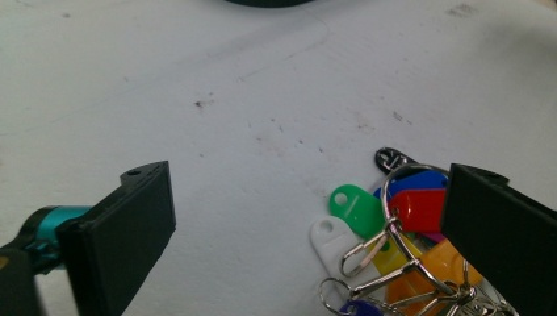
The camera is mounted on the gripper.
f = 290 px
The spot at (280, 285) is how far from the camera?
About 13.3 cm
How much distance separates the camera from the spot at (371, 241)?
About 14.6 cm
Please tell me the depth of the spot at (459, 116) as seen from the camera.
About 22.5 cm
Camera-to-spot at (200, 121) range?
About 18.8 cm
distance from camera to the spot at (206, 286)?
About 12.9 cm
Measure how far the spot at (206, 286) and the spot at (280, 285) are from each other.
About 3.4 cm
